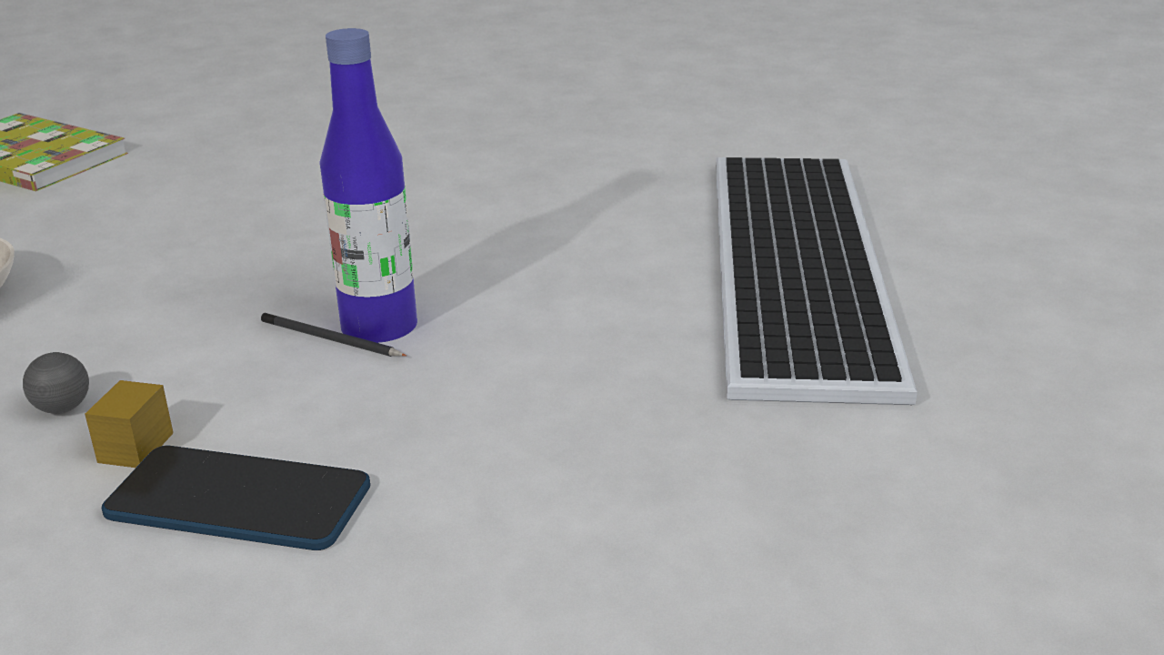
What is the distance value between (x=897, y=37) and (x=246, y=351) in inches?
41.61

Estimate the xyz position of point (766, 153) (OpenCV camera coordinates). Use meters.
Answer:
(0.192, -0.181, 1.274)

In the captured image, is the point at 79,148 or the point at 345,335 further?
the point at 79,148

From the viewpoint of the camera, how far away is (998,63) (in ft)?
5.020

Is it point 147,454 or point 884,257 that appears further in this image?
point 884,257

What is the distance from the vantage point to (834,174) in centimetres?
117.7

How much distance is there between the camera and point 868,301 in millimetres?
950

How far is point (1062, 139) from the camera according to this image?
1.295 metres

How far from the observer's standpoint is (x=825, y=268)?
3.302 ft

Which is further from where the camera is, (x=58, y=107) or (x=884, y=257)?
(x=58, y=107)

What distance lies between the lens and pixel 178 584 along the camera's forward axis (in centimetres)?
70.0

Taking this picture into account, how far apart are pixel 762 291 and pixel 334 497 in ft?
1.269

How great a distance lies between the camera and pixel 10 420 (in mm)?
852

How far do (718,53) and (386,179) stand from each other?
81.1 cm

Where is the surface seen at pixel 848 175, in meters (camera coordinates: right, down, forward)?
(0.258, -0.147, 1.182)

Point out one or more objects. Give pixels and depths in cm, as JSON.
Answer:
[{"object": "pen", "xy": [331, 335], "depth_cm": 93.8}, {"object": "block", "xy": [129, 423], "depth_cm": 78.2}]

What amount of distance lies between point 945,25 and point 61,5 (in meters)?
1.302

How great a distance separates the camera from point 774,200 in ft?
3.686
